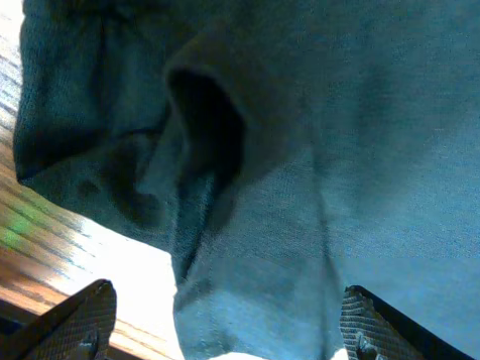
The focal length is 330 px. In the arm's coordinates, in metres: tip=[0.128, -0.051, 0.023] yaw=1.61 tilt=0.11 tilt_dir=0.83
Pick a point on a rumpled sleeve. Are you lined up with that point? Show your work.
Rumpled sleeve: at (250, 251)
Going straight down, the gripper lands at: (222, 230)
Offset right in the image: about 0.012 m
Offset up in the image: about -0.011 m
Image right, in the arm's axes = (cos(yaw), sin(yaw)) = (cos(1.61), sin(1.61)) = (-0.039, 0.999)
Image up, in the arm's axes = (-sin(yaw), cos(yaw)) = (-0.999, -0.039)
Move = offset right * image right + offset up * image up = 0.012 * (-0.039, 0.999) + (-0.011) * (-0.999, -0.039) = (0.011, 0.012) m
Target = tip + move = (0.128, -0.051) + (0.011, 0.012) = (0.139, -0.039) m
Distance to move = sqrt(0.011^2 + 0.012^2) = 0.016 m
Lined up (within 0.02 m)? 0.016 < 0.02, so yes
